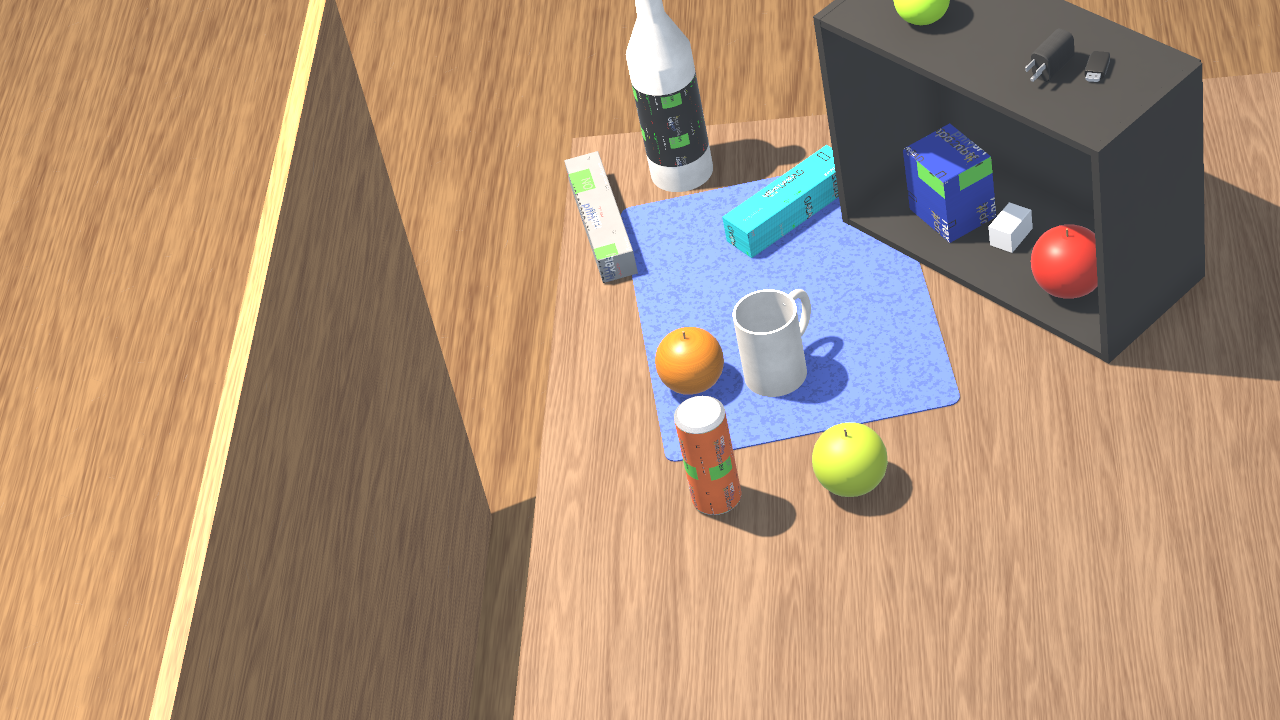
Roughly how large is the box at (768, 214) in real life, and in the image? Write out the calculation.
Real size ≈ 15.1 cm
Edges: (729, 242), (834, 169)
Size in the image = √((834 - 729)² + (242 - 169)²) = 128 px
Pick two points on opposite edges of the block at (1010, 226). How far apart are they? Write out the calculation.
Real size ≈ 5.6 cm
Edges: (994, 246), (1026, 208)
Size in the image = √((1026 - 994)² + (246 - 208)²) = 50 px
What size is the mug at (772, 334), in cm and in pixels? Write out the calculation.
Real size ≈ 11.5 cm
Edges: (772, 290), (772, 396)
Size in the image = 396 - 290 = 106 px
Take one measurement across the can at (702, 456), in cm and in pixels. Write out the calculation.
Real size ≈ 5.1 cm
Edges: (683, 460), (732, 450)
Size in the image = √((732 - 683)² + (460 - 450)²) = 50 px
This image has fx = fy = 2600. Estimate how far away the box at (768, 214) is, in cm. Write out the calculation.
Distance = focal length · real size / size in the image = 2600 · 15.1 / 128 = 306.7 cm
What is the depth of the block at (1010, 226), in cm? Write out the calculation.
Distance = focal length · real size / size in the image = 2600 · 5.6 / 50 = 291.2 cm
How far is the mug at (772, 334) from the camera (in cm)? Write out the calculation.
Distance = focal length · real size / size in the image = 2600 · 11.5 / 106 = 282.1 cm
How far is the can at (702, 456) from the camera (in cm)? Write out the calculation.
Distance = focal length · real size / size in the image = 2600 · 5.1 / 50 = 265.2 cm
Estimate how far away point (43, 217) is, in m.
4.400
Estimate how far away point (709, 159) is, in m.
3.111
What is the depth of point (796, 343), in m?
2.808
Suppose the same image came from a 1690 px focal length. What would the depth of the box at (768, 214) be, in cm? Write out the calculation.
Distance = focal length · real size / size in the image = 1690 · 15.1 / 128 = 199.4 cm
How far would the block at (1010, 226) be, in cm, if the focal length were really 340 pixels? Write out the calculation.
Distance = focal length · real size / size in the image = 340 · 5.6 / 50 = 38.1 cm
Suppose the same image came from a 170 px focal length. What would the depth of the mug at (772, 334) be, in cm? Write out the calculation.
Distance = focal length · real size / size in the image = 170 · 11.5 / 106 = 18.4 cm
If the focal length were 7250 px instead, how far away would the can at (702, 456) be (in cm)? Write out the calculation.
Distance = focal length · real size / size in the image = 7250 · 5.1 / 50 = 739.5 cm
